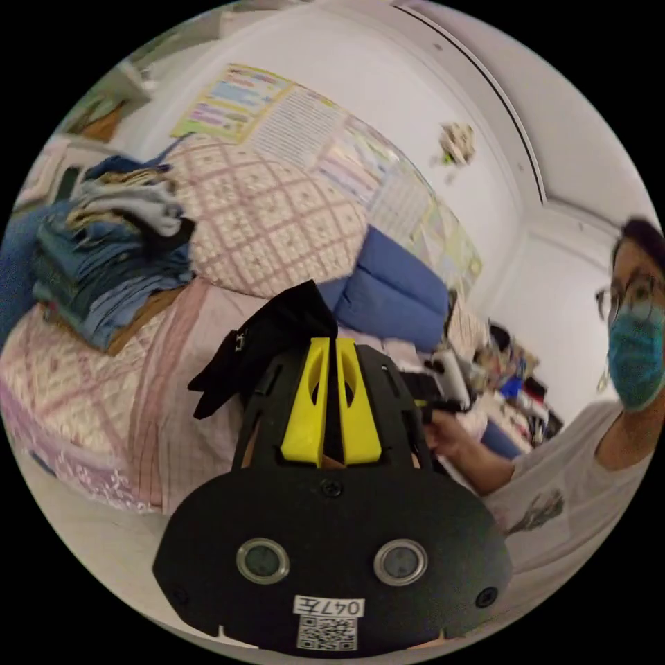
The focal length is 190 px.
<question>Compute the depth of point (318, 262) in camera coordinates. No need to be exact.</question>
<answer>Approx. 203 centimetres</answer>
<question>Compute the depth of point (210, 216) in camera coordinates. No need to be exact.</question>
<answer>Approx. 145 centimetres</answer>
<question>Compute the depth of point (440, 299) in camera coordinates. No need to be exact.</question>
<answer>Approx. 318 centimetres</answer>
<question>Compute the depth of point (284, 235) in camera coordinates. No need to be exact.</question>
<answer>Approx. 179 centimetres</answer>
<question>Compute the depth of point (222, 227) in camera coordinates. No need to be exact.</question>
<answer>Approx. 152 centimetres</answer>
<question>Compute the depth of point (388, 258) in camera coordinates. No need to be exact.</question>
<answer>Approx. 256 centimetres</answer>
